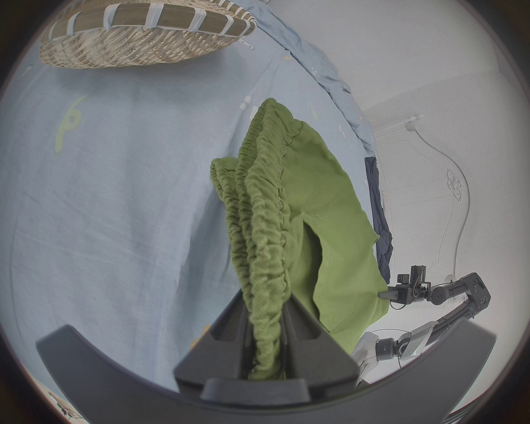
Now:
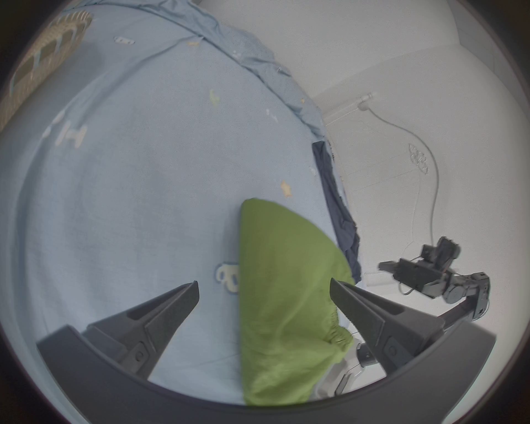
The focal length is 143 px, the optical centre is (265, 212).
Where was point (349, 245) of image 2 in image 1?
[384, 251]
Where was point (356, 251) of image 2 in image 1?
[388, 258]
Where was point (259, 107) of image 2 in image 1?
[335, 124]
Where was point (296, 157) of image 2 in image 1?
[356, 168]
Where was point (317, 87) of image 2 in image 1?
[367, 101]
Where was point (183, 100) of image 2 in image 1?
[302, 113]
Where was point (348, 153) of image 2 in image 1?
[391, 171]
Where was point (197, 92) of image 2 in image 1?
[306, 108]
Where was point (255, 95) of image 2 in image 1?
[331, 112]
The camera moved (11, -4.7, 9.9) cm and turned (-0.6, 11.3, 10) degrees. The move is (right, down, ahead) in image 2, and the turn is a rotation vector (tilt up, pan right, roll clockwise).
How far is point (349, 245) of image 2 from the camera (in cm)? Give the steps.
Match in image 1: (384, 251)
Lens distortion: too large to triangulate
Depth by eye ≈ 47.5 cm
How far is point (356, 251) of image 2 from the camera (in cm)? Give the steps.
Match in image 1: (388, 258)
Lens distortion: too large to triangulate
Depth by eye ≈ 51.6 cm
